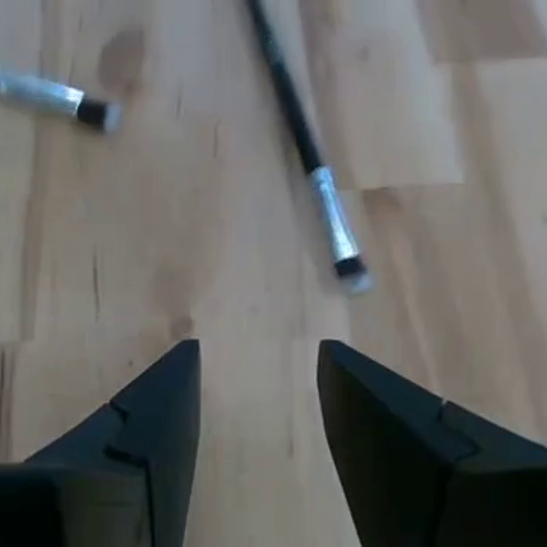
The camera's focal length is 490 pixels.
If the gripper must move toward the silver ferrule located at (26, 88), should it shift left or right in the camera image?
Left
If you cut the photo in half but wanted to keep the silver ferrule, which half would you keep, right or left?
Left
